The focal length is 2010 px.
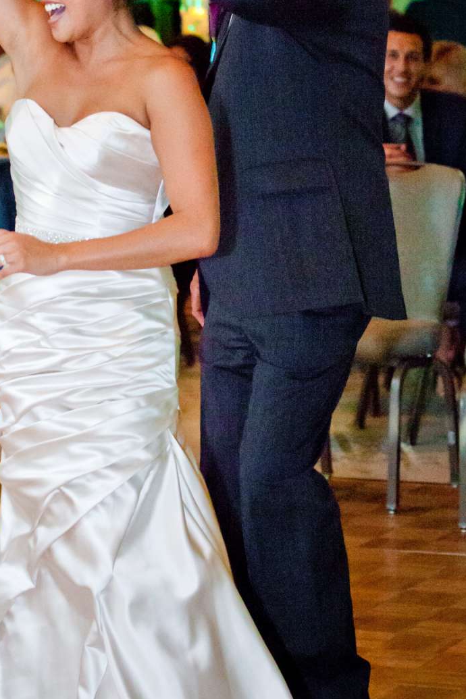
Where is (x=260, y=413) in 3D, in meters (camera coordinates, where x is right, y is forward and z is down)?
(0.04, 3.26, 0.10)

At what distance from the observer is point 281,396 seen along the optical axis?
3.25m

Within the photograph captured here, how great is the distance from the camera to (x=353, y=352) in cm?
339

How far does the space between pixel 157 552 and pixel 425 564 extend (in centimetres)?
194

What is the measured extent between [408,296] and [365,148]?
233cm

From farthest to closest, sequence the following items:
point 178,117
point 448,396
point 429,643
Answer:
1. point 448,396
2. point 429,643
3. point 178,117

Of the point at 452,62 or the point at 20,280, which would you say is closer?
the point at 20,280

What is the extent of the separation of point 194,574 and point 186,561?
2cm

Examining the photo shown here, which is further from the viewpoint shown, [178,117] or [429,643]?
[429,643]

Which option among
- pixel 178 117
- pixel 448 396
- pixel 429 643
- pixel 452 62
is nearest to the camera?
pixel 178 117

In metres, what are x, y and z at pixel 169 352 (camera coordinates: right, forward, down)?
(-0.10, 3.14, 0.00)

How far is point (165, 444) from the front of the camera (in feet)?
10.1

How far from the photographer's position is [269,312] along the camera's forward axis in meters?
3.25

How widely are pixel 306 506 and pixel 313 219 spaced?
47 centimetres

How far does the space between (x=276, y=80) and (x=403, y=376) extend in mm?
2533

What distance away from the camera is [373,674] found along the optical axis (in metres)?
4.00

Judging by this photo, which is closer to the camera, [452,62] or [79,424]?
[79,424]

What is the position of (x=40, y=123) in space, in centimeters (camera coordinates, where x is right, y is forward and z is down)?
(-29, 302, -34)

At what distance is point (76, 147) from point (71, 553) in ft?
1.99

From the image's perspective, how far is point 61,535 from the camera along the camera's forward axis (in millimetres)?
3019

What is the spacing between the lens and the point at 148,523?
303 centimetres

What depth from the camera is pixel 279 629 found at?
3334 mm

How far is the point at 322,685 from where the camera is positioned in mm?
3381
